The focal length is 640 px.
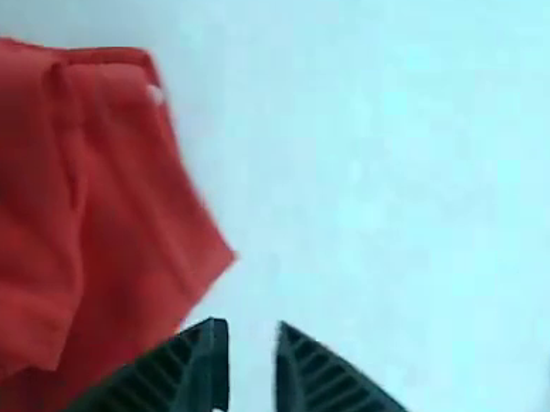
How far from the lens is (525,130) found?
0.165 meters

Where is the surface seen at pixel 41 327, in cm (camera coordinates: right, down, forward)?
(-5.4, 2.8, 14.5)

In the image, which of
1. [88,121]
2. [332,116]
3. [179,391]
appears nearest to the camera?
[179,391]

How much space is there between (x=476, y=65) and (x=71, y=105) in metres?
0.097

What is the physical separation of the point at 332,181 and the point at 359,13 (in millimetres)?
42

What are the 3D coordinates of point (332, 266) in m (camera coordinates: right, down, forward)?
(0.016, 0.017, 0.175)

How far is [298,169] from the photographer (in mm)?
169

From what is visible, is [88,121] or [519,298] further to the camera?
[519,298]

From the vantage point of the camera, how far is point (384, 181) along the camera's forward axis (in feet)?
0.555

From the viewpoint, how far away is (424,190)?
0.556ft

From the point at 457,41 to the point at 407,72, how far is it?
1.4 cm

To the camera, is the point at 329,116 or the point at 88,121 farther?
the point at 329,116

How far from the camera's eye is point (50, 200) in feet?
0.455

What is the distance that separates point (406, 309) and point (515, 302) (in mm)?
30

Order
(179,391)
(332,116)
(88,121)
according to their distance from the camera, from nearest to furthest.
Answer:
(179,391), (88,121), (332,116)

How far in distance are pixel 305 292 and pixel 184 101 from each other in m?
0.061

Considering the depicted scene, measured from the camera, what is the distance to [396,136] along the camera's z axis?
16.6cm

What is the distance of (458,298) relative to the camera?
17.7 centimetres

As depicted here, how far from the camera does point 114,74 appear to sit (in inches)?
5.67

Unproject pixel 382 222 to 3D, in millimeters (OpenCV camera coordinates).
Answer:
(29, 5, 172)

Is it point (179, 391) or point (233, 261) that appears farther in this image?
point (233, 261)

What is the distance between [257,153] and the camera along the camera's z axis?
168mm

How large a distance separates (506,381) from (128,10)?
0.474 ft
